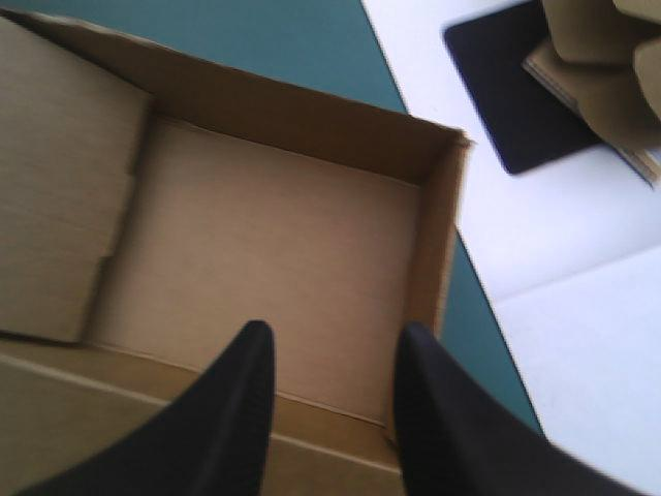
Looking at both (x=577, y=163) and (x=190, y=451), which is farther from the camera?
(x=577, y=163)

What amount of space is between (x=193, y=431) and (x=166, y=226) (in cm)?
32.1

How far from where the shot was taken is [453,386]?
0.089 m

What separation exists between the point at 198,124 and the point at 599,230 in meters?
0.315

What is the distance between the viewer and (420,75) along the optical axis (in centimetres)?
41.8

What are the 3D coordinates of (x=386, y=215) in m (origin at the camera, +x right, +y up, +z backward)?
(0.043, 0.006, -0.380)

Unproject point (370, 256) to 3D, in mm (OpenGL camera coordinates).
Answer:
(30, -24, -373)

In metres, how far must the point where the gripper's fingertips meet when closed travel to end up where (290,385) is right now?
0.243

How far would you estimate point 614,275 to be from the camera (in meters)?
0.384

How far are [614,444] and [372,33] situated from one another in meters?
0.357

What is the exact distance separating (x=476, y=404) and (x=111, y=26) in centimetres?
43.3

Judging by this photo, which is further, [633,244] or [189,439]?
[633,244]

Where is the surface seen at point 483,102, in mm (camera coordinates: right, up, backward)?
(125, 98, -413)

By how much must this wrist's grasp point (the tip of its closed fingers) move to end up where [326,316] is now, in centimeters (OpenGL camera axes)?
(-0.3, -3.4, -23.9)

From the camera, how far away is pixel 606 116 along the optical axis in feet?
1.293

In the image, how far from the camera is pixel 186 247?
1.231ft

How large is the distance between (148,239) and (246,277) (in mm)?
76

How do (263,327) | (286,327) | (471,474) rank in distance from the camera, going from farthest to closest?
(286,327) → (263,327) → (471,474)

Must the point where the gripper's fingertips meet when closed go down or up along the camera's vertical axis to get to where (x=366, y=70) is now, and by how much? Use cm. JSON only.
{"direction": "up", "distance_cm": 15.8}

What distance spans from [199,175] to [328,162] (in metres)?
0.098

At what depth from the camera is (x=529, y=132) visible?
408 millimetres

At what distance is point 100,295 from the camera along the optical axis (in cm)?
35.7

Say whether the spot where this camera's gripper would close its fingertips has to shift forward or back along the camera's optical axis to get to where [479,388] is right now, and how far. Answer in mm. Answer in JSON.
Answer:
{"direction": "back", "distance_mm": 32}

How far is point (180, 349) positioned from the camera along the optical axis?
352 millimetres

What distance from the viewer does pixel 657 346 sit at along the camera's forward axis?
373mm

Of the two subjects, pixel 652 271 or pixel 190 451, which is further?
pixel 652 271

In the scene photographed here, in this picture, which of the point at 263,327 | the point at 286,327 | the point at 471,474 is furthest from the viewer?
the point at 286,327
